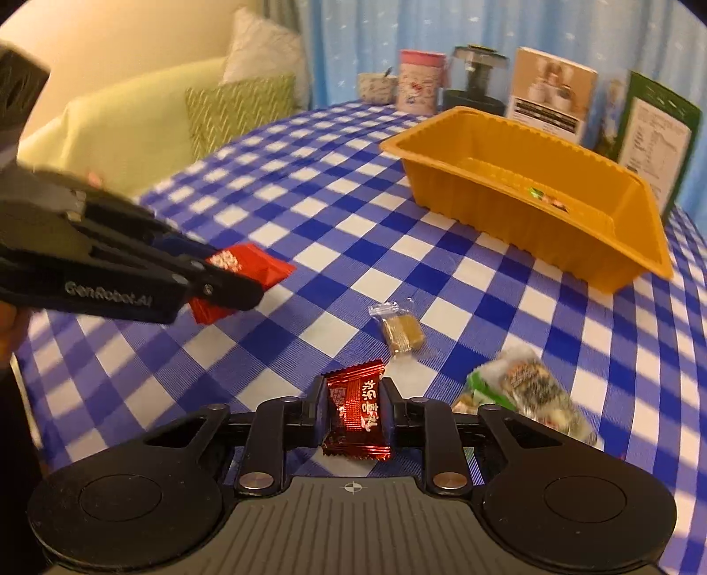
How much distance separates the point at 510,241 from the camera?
26.8 centimetres

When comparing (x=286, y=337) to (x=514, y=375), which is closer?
(x=514, y=375)

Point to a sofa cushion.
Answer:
(238,110)

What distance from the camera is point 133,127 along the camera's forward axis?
0.897 metres

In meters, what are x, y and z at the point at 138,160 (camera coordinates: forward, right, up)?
(0.982, -0.813, 0.557)

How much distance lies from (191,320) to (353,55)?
121.3 cm

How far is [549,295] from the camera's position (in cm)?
22.8

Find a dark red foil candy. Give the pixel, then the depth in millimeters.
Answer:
(355, 435), 123 millimeters

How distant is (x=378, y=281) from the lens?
9.39 inches

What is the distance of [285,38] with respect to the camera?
102.4 centimetres

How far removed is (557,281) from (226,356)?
25.8 centimetres

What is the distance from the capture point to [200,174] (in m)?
0.381

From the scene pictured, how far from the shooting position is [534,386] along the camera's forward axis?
0.153m

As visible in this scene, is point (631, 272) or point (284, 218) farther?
point (284, 218)

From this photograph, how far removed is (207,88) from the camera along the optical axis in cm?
93.4

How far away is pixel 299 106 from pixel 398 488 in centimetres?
145.4

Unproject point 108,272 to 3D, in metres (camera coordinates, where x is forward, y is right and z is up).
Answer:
(0.080, -0.073, 0.010)

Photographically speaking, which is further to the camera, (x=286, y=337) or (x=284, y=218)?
(x=284, y=218)

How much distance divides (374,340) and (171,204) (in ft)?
0.961
